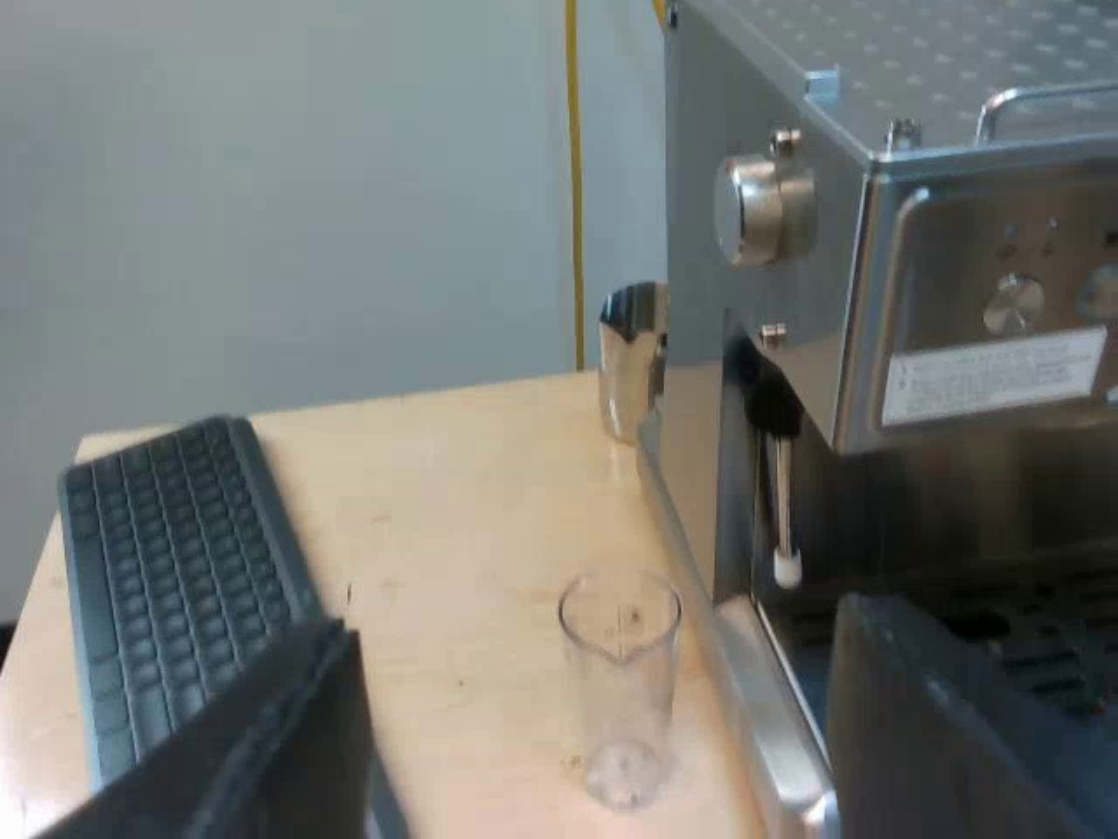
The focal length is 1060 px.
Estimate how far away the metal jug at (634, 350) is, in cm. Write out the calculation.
True span: about 10.9 cm
Endpoints: (634, 284), (634, 444)
Apparent span = 444 - 284 = 160 px
Distance from the camera = focal length * true span / apparent span = 1060 * 10.9 / 160 = 72.2 cm
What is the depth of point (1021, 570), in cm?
53.3
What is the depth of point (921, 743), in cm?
9.5
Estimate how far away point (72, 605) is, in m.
0.619
